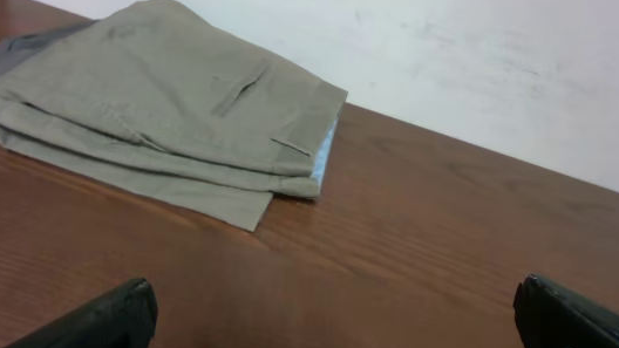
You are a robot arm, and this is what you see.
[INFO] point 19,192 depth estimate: 30.5 centimeters
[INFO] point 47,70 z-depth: 34.9 centimeters
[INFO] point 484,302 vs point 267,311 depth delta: 5.8 centimeters
